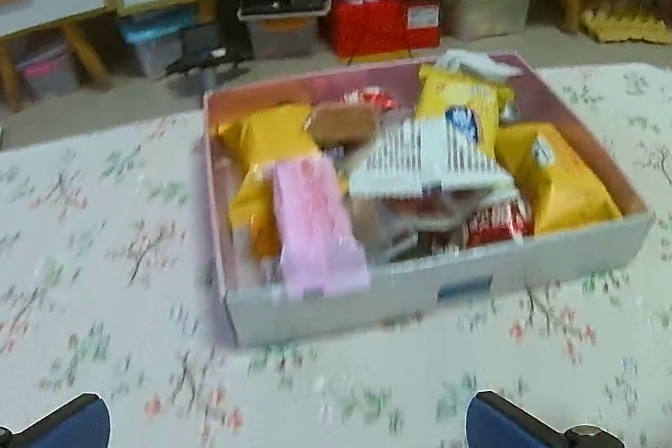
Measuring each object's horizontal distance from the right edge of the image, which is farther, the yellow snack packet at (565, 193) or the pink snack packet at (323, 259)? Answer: the pink snack packet
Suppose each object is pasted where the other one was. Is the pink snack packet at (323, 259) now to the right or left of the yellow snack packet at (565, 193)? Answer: right
